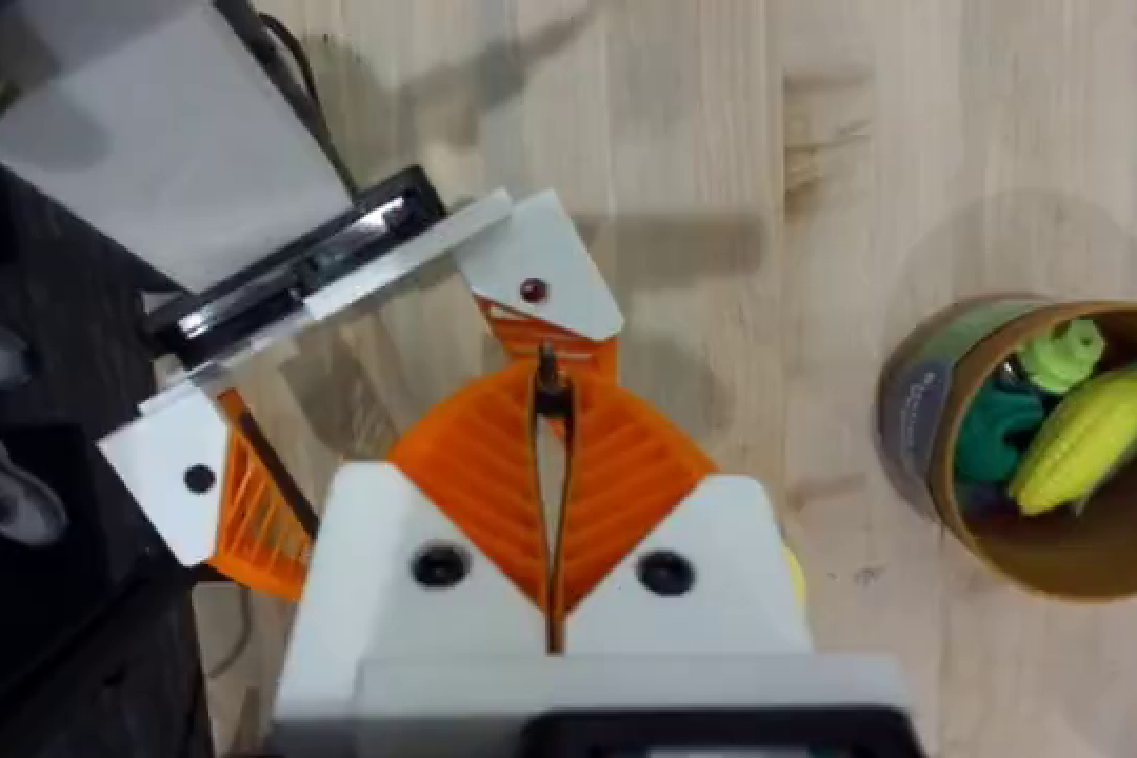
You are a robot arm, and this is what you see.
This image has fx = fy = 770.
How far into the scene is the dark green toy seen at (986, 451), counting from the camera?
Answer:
15.2 inches.
